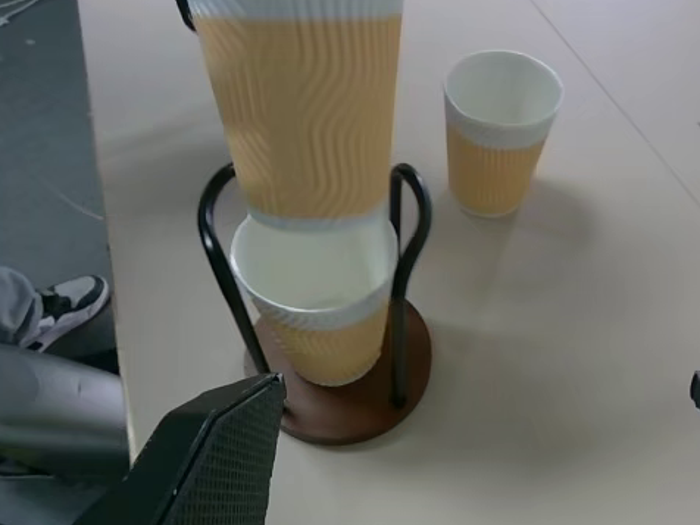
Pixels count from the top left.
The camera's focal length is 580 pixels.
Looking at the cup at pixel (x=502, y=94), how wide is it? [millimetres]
61 mm
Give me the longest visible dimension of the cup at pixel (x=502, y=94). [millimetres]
100 mm
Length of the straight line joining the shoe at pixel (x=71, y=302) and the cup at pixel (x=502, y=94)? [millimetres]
1083 mm
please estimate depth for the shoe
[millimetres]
1139 mm
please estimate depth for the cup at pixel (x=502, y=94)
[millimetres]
369 mm
